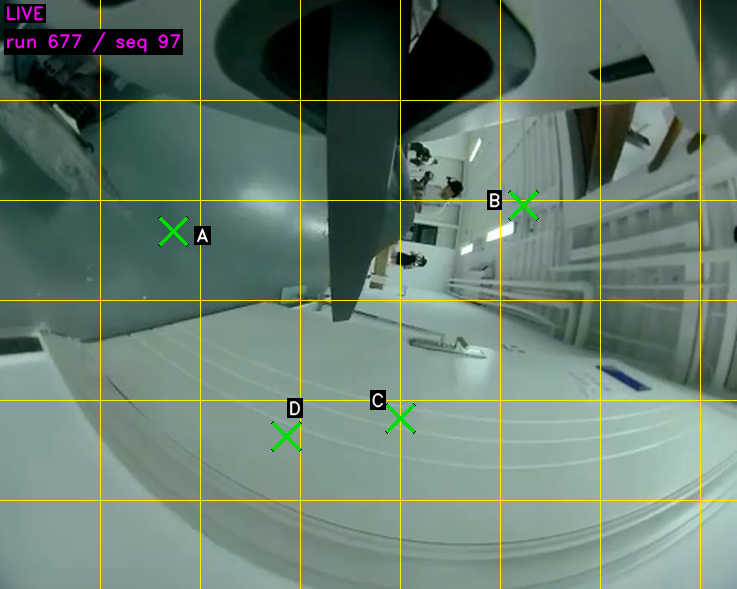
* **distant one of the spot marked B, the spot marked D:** the spot marked B
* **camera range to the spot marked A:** 60cm
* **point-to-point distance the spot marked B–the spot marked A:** 380cm
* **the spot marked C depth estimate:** 50cm
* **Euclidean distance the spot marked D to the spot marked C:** 25cm
